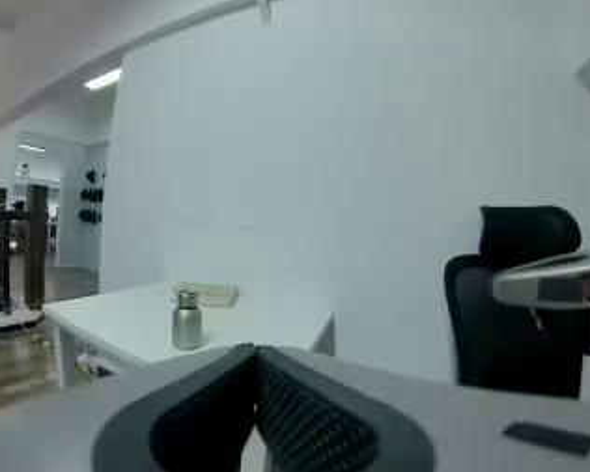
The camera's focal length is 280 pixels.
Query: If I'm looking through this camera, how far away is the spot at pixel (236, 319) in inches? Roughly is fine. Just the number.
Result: 35
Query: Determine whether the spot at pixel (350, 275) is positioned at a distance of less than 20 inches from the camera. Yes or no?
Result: no
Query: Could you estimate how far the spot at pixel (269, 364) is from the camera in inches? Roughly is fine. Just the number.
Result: 4
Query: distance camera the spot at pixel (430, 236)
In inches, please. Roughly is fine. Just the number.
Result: 37
